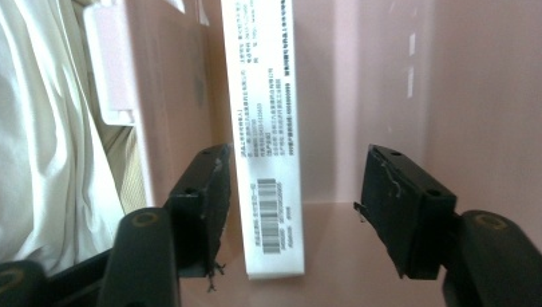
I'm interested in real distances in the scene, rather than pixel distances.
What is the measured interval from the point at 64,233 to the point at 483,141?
371 mm

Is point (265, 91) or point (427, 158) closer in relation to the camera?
point (265, 91)

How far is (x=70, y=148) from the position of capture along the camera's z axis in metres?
0.24

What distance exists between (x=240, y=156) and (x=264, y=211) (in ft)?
0.09

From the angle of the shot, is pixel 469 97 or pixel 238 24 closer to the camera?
pixel 238 24

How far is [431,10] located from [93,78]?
10.59 inches

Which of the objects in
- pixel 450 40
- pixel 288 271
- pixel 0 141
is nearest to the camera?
pixel 288 271

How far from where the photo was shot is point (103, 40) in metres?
0.11

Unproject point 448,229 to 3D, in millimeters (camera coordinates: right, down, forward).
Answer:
(45, 19, 73)

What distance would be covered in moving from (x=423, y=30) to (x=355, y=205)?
5.28 inches

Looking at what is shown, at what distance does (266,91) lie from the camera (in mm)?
122

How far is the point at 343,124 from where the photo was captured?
0.713 ft

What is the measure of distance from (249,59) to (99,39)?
0.06 metres

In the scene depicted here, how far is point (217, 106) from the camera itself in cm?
21.6

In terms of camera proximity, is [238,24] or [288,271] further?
[288,271]

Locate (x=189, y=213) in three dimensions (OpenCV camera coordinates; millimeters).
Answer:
(-20, 15, 71)

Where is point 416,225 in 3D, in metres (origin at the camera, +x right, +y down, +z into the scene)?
(0.037, 0.018, 0.074)

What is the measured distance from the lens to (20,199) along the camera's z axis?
0.24 meters

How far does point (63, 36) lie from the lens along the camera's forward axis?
22.6 cm

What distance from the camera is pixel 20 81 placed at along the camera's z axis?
21.8 cm

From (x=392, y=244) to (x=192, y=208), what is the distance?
0.191ft

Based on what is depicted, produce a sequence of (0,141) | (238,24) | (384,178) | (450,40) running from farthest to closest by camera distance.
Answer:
1. (0,141)
2. (450,40)
3. (238,24)
4. (384,178)

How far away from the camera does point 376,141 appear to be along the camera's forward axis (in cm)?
21.9
